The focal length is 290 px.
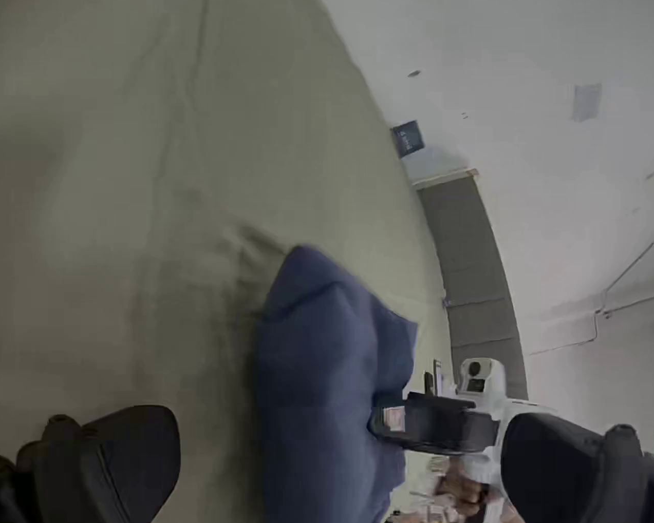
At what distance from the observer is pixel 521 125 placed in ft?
3.429

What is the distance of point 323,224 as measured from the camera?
281 millimetres

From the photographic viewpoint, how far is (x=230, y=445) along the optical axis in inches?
4.74

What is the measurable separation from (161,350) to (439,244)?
1.213m

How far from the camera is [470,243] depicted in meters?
1.129

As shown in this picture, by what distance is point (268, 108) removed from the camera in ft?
0.729

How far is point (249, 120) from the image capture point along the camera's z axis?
19.4 centimetres

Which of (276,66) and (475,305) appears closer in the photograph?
(276,66)

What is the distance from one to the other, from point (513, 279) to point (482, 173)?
165.5cm

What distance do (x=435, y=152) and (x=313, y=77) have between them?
108.4 cm

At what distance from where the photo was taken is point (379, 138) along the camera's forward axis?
73.1cm

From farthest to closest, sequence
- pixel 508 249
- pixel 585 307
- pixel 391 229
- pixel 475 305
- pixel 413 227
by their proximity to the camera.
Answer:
pixel 585 307 > pixel 508 249 > pixel 475 305 > pixel 413 227 > pixel 391 229

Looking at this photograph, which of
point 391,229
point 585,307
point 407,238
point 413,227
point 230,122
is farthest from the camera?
point 585,307

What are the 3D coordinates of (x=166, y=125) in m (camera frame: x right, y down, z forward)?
(-0.082, -0.070, 0.125)

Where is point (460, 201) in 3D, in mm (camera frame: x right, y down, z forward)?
(608, -280, 1232)

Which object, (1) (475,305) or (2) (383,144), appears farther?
(1) (475,305)

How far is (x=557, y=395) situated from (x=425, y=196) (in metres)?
3.472

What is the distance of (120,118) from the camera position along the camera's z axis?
0.100 meters

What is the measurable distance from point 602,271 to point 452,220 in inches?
113.59

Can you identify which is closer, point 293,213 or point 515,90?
point 293,213

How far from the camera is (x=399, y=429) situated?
0.184 metres

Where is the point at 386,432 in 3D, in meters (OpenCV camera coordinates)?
(0.040, 0.119, 0.177)

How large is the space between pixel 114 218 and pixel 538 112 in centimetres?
148.4
